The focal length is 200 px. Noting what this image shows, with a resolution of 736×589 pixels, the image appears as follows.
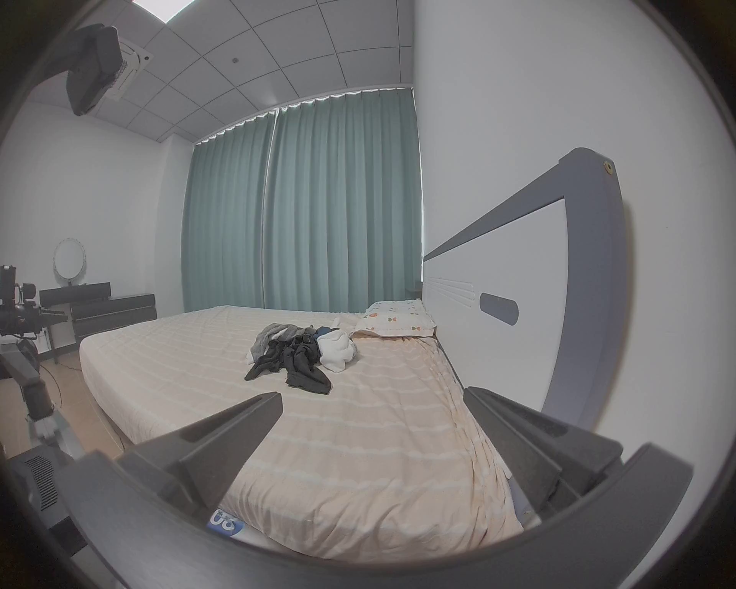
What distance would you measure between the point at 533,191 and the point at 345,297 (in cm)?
185.3

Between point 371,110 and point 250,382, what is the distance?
2631 mm

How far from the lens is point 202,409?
1.226 ft

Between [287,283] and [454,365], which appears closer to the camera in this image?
[454,365]

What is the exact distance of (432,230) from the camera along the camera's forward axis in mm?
1179

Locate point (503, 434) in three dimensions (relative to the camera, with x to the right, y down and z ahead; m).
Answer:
(0.052, 0.053, 0.057)

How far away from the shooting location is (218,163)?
80.48 inches

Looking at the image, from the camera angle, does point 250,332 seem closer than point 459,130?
No

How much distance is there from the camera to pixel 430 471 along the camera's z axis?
261 mm

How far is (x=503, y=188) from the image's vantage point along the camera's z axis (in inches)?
11.28

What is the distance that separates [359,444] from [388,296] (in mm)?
1684

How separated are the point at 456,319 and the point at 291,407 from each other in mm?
538

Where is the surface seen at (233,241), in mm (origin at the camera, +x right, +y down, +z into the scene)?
(-1648, -653, 2118)

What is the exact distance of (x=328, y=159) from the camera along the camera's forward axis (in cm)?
185.3

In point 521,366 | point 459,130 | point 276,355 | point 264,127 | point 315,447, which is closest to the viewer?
point 521,366

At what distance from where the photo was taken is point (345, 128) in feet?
5.863

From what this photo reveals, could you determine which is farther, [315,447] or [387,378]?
[387,378]

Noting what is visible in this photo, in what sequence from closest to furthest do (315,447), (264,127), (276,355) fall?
(315,447) < (276,355) < (264,127)

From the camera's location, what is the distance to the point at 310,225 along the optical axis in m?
1.960

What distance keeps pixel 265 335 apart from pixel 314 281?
133.8 cm

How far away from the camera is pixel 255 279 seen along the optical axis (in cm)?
211.6

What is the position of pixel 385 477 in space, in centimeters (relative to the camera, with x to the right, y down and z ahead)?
(3.1, 30.3, 25.6)

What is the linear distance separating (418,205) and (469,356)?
1687mm
